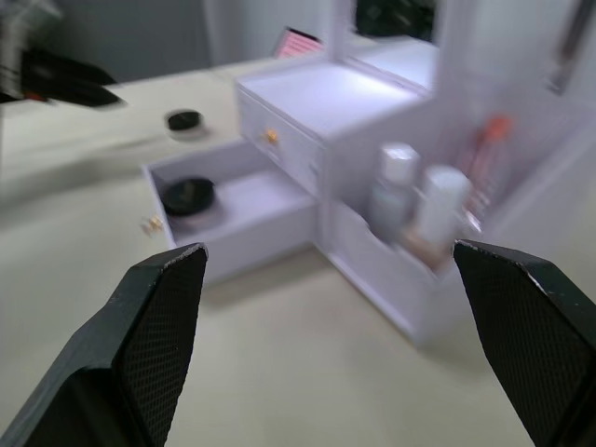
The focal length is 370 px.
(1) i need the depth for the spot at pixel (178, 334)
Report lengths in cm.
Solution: 7.7 cm.
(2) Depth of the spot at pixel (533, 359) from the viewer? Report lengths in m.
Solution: Estimated at 0.069 m.
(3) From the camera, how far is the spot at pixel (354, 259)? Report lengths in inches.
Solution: About 11.9 in.
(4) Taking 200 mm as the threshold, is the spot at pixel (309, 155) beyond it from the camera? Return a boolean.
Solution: True
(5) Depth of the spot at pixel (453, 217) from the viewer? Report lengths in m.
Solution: I'd estimate 0.232 m.
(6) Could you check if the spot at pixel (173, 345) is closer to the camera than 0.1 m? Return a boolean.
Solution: True
